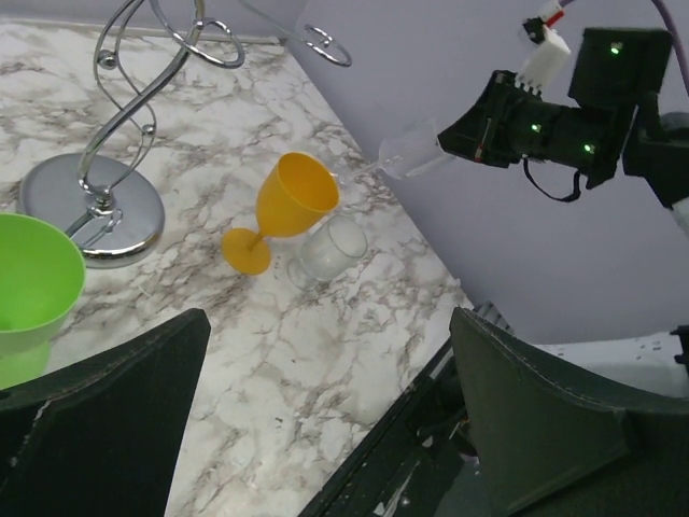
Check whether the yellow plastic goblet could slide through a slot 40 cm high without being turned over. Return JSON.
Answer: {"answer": true}
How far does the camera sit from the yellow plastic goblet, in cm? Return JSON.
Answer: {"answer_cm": 52.8}
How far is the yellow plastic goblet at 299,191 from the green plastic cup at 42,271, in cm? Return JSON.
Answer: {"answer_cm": 28.9}
